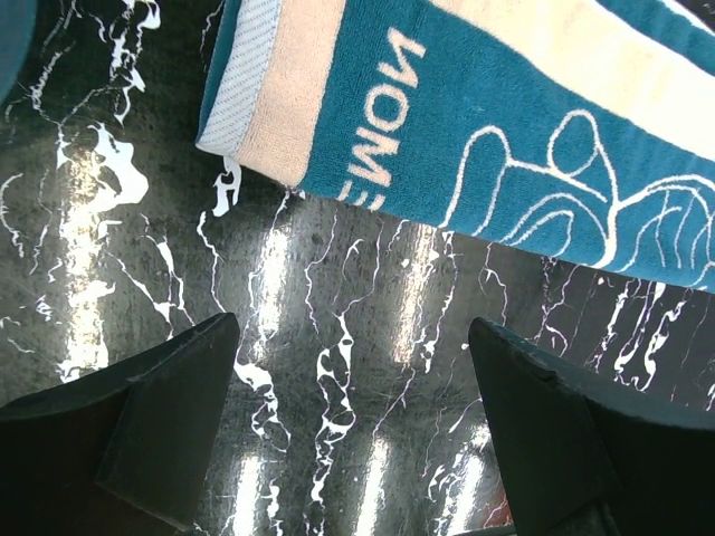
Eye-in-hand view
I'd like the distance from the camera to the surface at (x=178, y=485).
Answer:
4.0 inches
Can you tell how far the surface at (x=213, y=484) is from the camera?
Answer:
11.5 inches
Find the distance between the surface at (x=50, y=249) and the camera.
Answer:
8.4 inches
